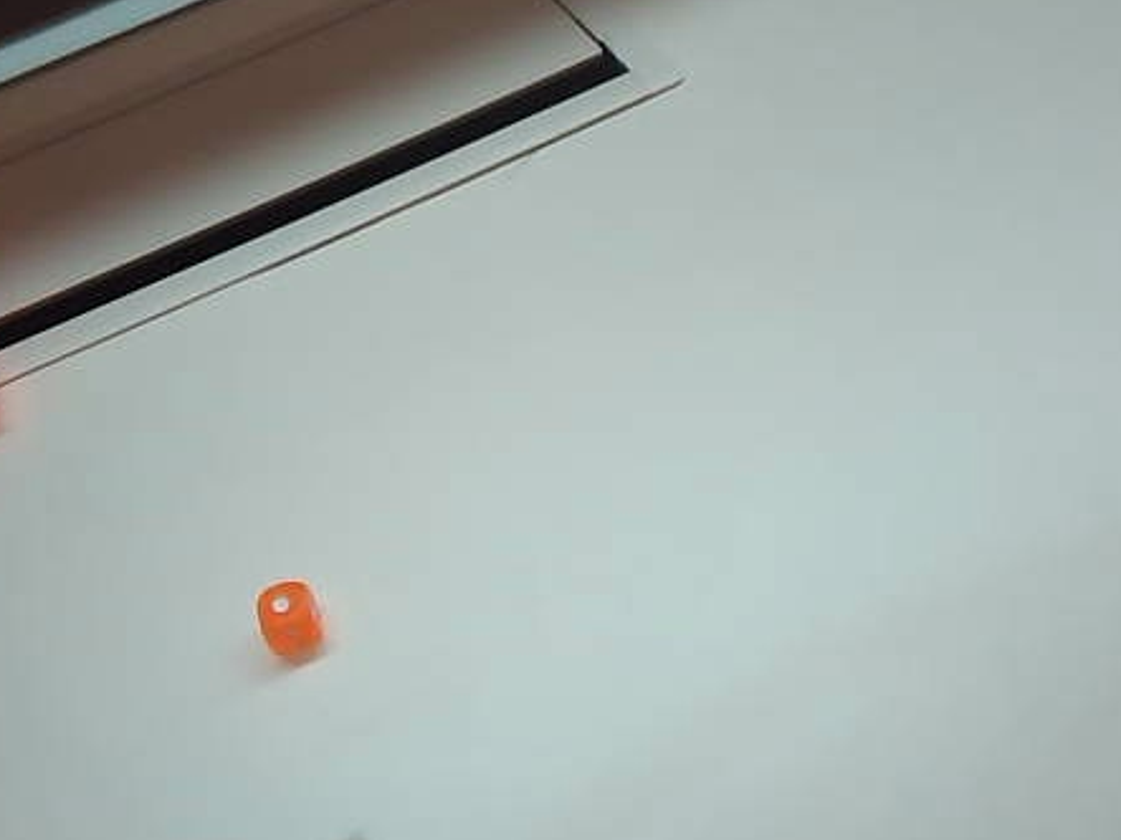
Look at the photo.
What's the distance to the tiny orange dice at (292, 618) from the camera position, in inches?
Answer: approx. 10 in
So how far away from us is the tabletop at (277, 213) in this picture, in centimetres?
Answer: approx. 35 cm
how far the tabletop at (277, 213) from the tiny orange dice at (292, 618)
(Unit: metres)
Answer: approx. 0.15 m
